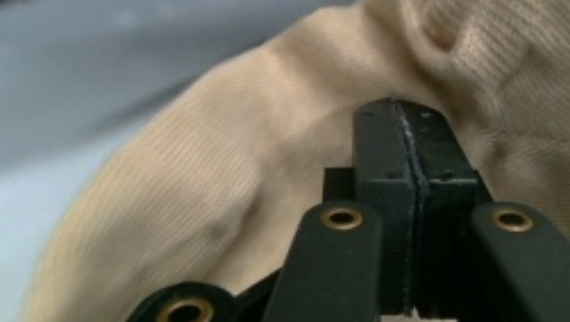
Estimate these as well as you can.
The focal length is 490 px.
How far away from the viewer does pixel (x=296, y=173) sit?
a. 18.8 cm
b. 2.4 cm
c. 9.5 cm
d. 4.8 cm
c.
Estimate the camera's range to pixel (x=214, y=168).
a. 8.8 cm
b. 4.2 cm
a.
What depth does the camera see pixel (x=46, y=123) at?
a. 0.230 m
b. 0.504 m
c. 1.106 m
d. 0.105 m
d.
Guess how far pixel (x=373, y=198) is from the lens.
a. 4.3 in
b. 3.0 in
b.
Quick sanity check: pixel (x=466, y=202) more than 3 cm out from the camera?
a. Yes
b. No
a.
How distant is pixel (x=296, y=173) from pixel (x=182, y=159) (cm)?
2.1 cm.
